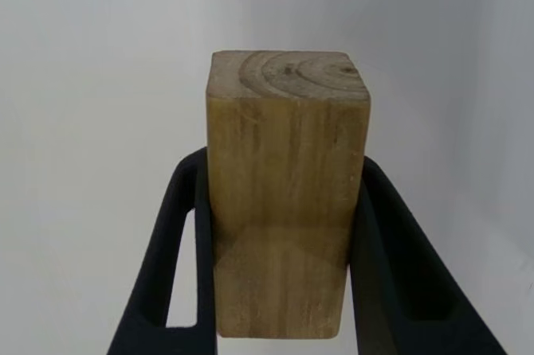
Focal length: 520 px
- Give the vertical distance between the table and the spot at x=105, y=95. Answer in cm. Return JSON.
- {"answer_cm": 0.0}
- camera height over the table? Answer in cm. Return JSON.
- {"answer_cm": 22.7}
